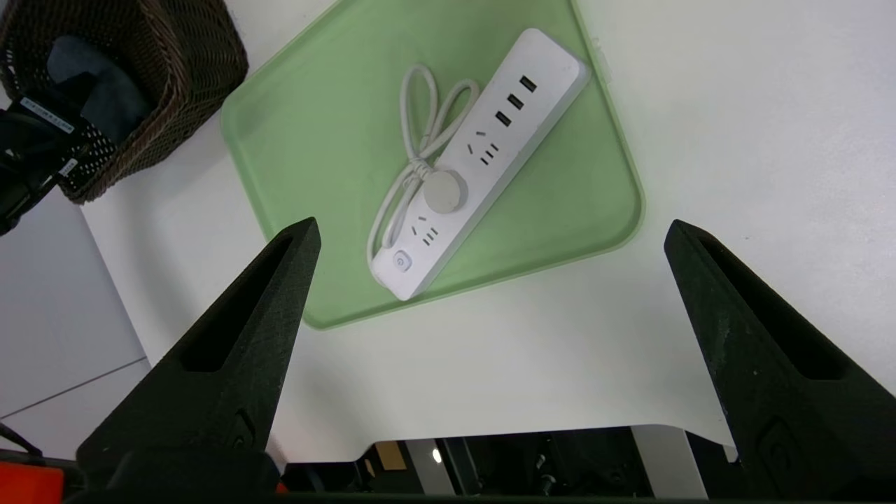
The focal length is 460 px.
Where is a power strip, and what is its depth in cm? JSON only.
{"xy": [540, 79], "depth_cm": 29.7}
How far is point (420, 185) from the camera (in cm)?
36.4
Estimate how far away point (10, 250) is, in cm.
65.1
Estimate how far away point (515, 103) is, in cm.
30.8
